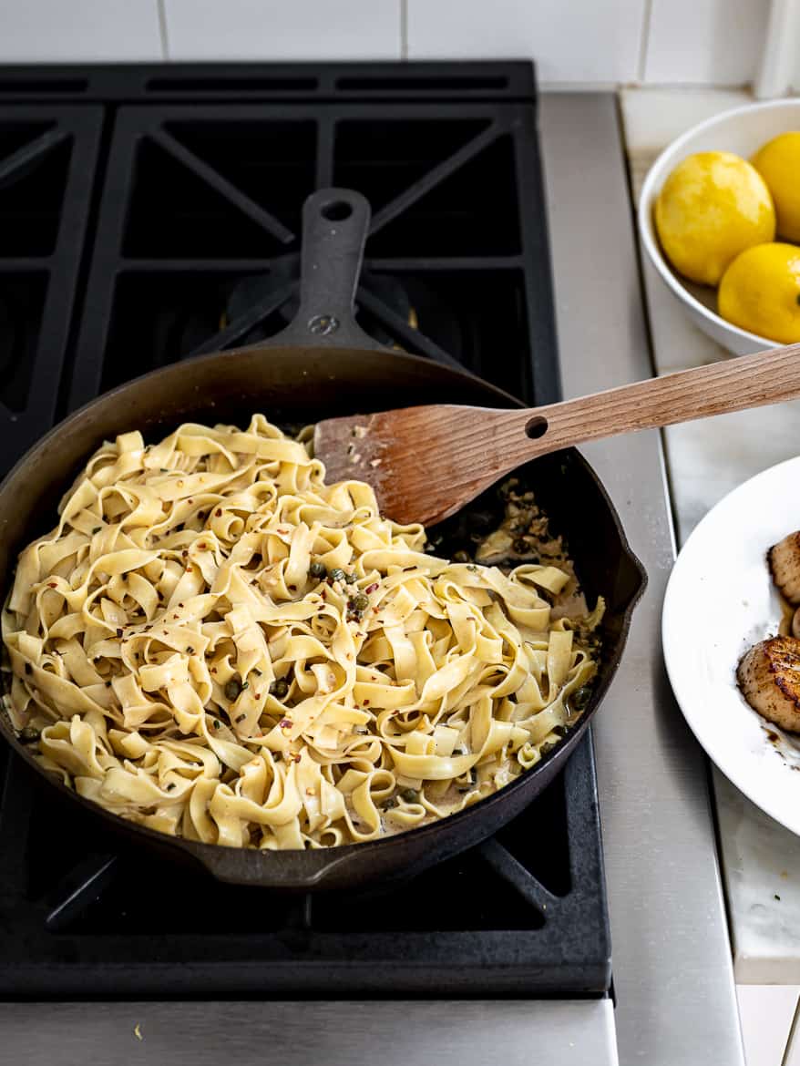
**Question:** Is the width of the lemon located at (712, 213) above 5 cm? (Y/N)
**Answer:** Y.

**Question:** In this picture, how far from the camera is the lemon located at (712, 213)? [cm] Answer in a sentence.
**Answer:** From the viewpoint of this photo, the lemon located at (712, 213) is 104 cm away.

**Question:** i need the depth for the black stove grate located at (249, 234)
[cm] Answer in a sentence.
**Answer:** In this image, the depth of the black stove grate located at (249, 234) is roughly 116 cm.

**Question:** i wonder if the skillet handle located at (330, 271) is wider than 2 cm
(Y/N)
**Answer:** Y.

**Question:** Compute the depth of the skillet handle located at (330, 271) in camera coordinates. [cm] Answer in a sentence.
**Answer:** By my estimate, the skillet handle located at (330, 271) is 101 cm from the camera.

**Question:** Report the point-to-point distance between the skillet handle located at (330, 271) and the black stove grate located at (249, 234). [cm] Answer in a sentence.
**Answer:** distance from the skillet handle located at (330, 271) to the black stove grate located at (249, 234) is roughly 16 cm

